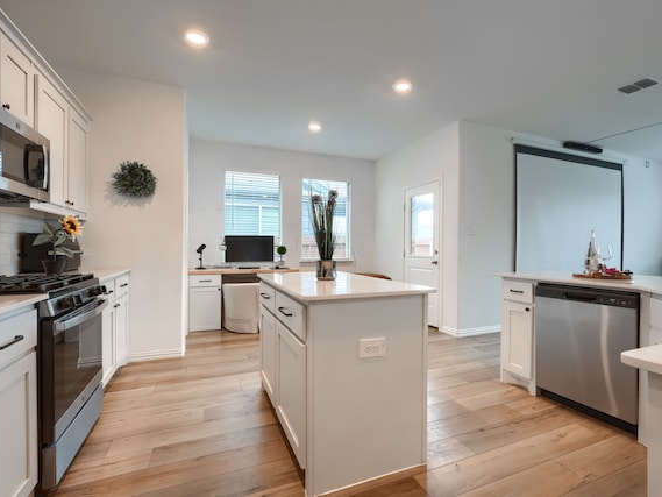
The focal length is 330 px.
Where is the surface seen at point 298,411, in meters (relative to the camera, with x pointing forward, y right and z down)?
(1.61, -0.15, 0.79)

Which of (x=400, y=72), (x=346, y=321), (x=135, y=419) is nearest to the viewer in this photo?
(x=346, y=321)

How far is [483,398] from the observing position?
2.42m

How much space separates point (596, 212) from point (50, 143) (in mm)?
6749

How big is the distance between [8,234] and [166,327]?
4.62 ft

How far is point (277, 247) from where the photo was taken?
526cm

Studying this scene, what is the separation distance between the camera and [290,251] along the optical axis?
18.1 feet

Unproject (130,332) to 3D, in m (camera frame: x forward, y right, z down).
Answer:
(3.19, -1.88, 0.79)

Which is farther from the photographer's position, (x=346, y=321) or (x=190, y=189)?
(x=190, y=189)

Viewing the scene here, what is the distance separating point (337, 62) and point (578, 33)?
6.02ft

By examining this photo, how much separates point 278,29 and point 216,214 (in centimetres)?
320

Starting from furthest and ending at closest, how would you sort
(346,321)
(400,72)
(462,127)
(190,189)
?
(190,189)
(462,127)
(400,72)
(346,321)

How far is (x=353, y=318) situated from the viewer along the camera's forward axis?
1531 millimetres

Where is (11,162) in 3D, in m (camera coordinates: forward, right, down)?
(1.85, -1.71, -0.46)

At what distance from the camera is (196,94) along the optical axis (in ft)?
11.5

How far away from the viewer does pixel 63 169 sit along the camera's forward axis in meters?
2.57

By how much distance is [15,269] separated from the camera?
2465mm

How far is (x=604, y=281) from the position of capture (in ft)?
6.97

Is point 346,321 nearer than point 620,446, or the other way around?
point 346,321

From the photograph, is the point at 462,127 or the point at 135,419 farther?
the point at 462,127

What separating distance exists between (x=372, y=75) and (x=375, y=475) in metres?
3.07

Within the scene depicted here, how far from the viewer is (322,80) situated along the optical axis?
316 centimetres

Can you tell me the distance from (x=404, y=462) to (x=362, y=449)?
0.85ft
